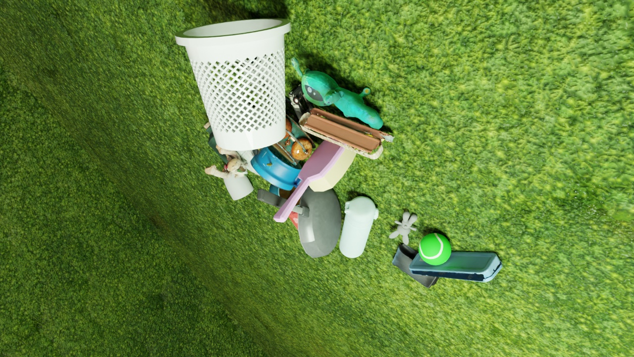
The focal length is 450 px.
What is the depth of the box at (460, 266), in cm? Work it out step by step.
Edge pixels: (410, 263), (501, 267)
Physical size parallel to the image plane ~ 18.9 cm
Apparent size = sqrt((501 - 410)**2 + (267 - 263)**2) = 91 px
Depth = focal length * physical size / apparent size = 450 * 18.9 / 91 = 93.5 cm
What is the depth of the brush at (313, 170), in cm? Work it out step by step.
Edge pixels: (341, 146), (281, 222)
Physical size parallel to the image plane ~ 19.2 cm
Apparent size = sqrt((341 - 281)**2 + (222 - 146)**2) = 97 px
Depth = focal length * physical size / apparent size = 450 * 19.2 / 97 = 89.1 cm
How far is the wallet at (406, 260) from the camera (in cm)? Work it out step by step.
Edge pixels: (396, 251), (437, 280)
Physical size parallel to the image plane ~ 11.8 cm
Apparent size = sqrt((437 - 396)**2 + (280 - 251)**2) = 50 px
Depth = focal length * physical size / apparent size = 450 * 11.8 / 50 = 106.2 cm
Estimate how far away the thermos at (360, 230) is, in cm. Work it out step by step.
Edge pixels: (363, 196), (354, 258)
Physical size parallel to the image plane ~ 15.0 cm
Apparent size = sqrt((363 - 354)**2 + (258 - 196)**2) = 63 px
Depth = focal length * physical size / apparent size = 450 * 15.0 / 63 = 107.1 cm
